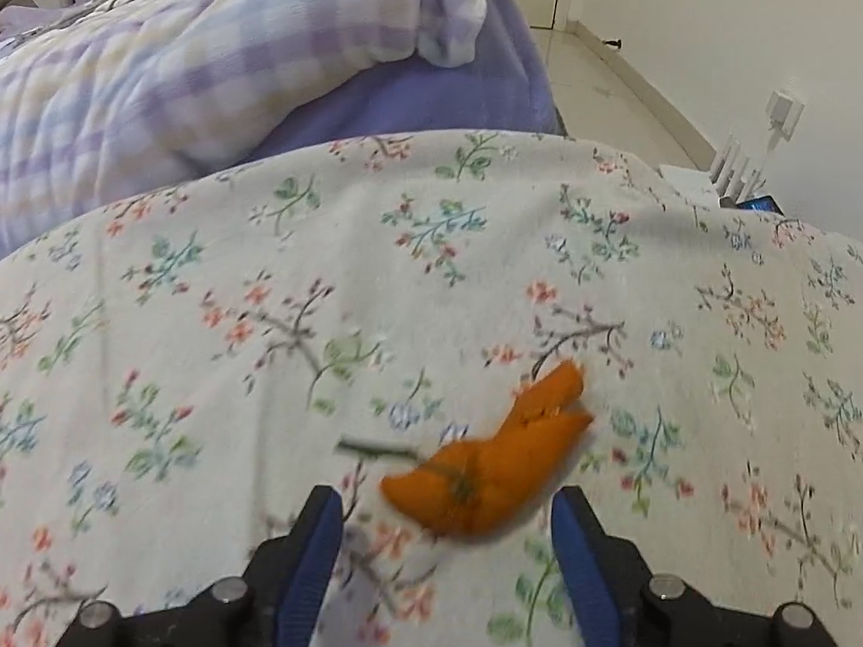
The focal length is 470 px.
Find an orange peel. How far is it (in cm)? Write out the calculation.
Pixel: (488, 456)
Edges: (413, 522), (587, 409)
Apparent size = sqrt((587 - 413)^2 + (522 - 409)^2) = 207 px
True size: about 6.3 cm
Depth = focal length * true size / apparent size = 470 * 6.3 / 207 = 14.3 cm
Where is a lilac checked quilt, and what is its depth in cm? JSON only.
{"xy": [104, 95], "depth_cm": 21.9}
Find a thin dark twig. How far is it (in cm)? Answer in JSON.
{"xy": [379, 449], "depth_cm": 14.7}
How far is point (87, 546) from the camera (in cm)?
11.6
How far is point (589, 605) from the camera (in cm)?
8.4
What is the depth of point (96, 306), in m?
0.172
